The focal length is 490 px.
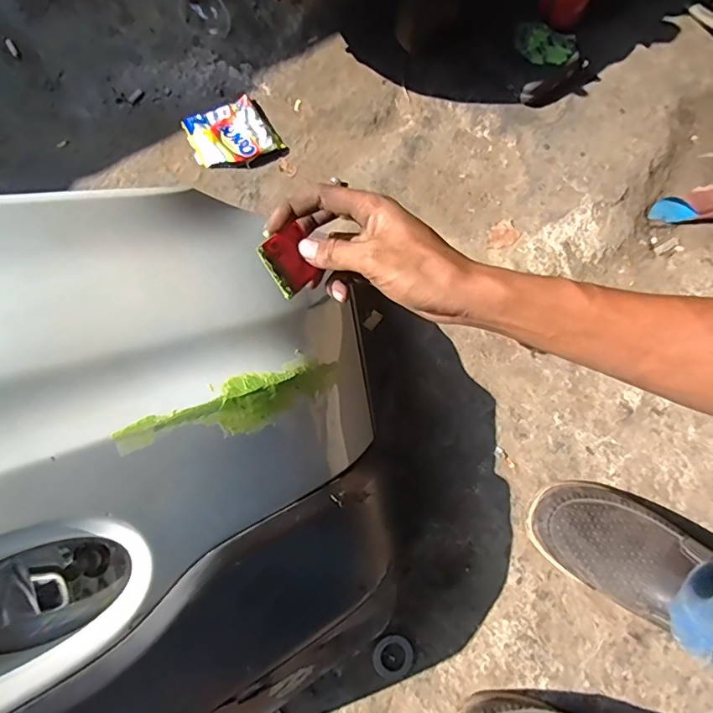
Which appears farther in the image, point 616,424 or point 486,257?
point 486,257

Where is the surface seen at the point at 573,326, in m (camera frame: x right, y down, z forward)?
(0.147, -0.020, 0.332)

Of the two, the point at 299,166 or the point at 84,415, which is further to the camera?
the point at 299,166

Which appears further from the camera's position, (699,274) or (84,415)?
(699,274)

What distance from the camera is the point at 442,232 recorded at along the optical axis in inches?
26.57

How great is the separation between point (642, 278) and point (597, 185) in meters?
0.14

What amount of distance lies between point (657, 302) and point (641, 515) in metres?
0.30

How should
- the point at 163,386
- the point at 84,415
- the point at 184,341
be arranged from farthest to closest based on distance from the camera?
the point at 184,341 → the point at 163,386 → the point at 84,415

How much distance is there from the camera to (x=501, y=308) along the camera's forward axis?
33.5cm

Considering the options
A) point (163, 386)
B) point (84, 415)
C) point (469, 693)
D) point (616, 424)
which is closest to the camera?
point (84, 415)

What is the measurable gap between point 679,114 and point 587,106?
0.410ft

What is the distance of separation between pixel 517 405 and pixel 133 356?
1.424 feet

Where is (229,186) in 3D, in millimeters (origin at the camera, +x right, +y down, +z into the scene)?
(-182, -243, 697)

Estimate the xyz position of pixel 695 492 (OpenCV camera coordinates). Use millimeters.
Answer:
(397, 160, 572)

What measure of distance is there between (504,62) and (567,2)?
114mm

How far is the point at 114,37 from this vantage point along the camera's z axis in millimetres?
716

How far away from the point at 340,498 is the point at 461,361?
28.3 centimetres

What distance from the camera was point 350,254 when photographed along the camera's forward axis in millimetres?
349

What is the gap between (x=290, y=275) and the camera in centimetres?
36.4

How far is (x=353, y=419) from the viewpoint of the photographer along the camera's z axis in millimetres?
507

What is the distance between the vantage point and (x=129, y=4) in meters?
0.72

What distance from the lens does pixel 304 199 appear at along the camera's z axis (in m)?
0.36

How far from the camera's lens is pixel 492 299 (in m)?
0.33
